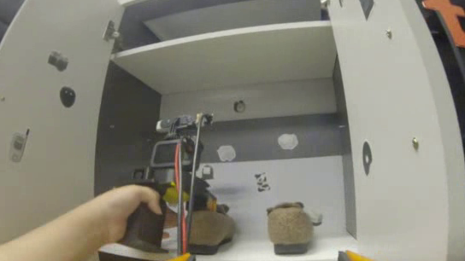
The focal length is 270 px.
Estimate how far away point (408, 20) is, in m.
0.145
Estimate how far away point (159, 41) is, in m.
0.711
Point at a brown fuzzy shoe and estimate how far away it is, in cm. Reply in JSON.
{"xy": [289, 220], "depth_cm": 40.8}
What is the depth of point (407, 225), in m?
0.177
